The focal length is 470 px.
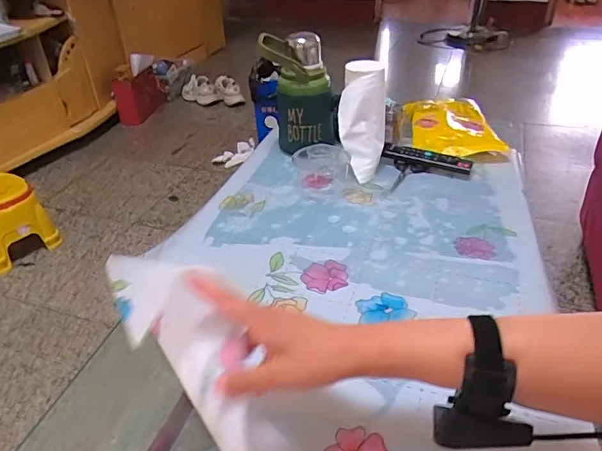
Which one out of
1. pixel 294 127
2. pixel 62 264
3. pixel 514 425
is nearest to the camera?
pixel 514 425

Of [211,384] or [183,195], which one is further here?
[183,195]

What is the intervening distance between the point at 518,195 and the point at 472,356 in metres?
0.513

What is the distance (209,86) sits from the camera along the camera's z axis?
2.245m

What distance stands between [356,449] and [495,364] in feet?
0.532

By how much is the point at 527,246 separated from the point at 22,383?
104.3 centimetres

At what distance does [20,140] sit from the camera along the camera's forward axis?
1.803 metres

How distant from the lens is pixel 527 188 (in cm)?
161.4

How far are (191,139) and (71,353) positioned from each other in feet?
3.488

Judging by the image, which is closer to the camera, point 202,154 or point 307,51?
point 307,51

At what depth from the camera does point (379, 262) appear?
2.121 ft

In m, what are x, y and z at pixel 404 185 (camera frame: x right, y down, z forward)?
(0.180, -0.070, 0.823)

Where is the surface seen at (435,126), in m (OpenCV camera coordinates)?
(0.261, -0.192, 0.914)

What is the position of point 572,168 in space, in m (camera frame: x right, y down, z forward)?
(0.970, -0.205, 1.684)

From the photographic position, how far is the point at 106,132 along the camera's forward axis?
2073 millimetres

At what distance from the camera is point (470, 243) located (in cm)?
66.5

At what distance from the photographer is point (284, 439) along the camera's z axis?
0.442 m

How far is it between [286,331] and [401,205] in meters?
0.438

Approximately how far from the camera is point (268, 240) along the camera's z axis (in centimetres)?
69.9

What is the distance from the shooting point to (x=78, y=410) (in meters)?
0.955

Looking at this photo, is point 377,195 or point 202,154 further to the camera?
point 202,154

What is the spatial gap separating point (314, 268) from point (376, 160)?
0.281 m

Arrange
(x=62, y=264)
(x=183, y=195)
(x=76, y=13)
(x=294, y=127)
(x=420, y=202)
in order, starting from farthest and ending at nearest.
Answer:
(x=76, y=13) > (x=183, y=195) > (x=62, y=264) > (x=294, y=127) > (x=420, y=202)
